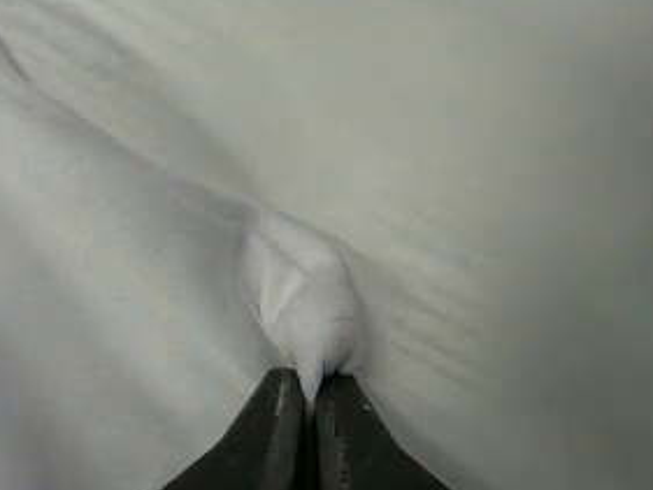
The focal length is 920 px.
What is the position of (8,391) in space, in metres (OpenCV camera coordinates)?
(-0.053, 0.024, 0.150)

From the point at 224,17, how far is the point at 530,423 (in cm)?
8.7

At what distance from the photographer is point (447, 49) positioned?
0.509 feet

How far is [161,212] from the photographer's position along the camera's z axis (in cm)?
14.8

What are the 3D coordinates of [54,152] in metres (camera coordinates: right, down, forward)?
(-0.044, -0.015, 0.146)

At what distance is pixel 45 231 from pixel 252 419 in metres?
0.053

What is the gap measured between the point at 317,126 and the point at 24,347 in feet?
0.200

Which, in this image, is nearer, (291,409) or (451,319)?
(291,409)

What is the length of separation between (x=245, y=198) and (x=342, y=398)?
1.67 inches

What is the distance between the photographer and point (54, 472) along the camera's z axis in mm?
152

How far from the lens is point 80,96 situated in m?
0.150

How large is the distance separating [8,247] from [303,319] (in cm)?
5.0

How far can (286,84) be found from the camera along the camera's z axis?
0.502ft

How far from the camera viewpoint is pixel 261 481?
94 millimetres

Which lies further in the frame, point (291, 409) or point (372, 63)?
point (372, 63)

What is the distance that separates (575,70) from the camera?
0.157 m

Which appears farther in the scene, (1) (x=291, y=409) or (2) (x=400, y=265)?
(2) (x=400, y=265)

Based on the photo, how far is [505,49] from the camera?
0.511 feet

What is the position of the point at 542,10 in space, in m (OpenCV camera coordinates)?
(0.037, -0.040, 0.156)

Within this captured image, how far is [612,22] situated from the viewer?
6.19 inches
